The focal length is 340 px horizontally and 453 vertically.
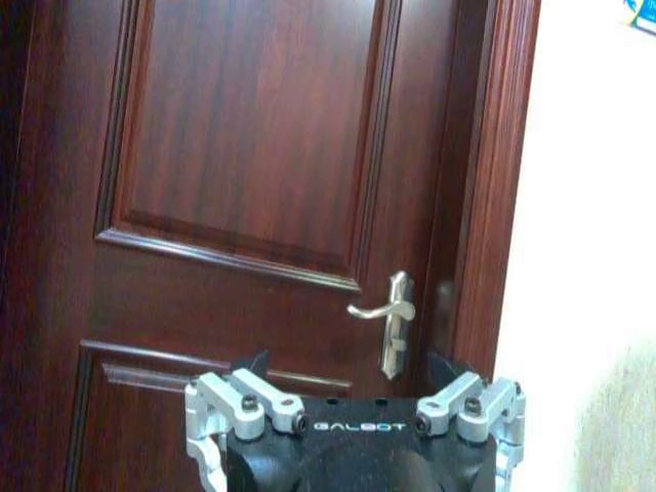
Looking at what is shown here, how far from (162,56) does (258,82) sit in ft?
0.488

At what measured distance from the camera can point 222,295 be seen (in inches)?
21.00

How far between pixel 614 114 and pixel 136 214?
30.76 inches

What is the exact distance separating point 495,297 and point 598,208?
0.746 ft

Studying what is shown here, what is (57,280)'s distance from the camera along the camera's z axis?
492mm

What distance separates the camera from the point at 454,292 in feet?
1.681

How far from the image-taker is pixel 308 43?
55.5cm

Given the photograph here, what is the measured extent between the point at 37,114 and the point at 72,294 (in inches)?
7.93

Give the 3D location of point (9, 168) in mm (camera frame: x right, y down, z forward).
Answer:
(-453, -86, 461)

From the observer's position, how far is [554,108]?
53.1cm

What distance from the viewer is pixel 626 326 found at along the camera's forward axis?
559 millimetres

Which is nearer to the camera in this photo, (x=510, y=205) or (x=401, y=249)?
(x=510, y=205)

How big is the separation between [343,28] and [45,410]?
647 millimetres

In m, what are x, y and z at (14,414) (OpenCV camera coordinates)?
(-0.468, 0.180, 0.485)

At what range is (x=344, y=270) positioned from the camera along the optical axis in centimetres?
57.4

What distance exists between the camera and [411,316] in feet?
1.821

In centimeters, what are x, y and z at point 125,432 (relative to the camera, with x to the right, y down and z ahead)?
(-32.5, 21.1, 51.3)

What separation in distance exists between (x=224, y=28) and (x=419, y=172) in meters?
0.370

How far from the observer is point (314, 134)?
1.843ft
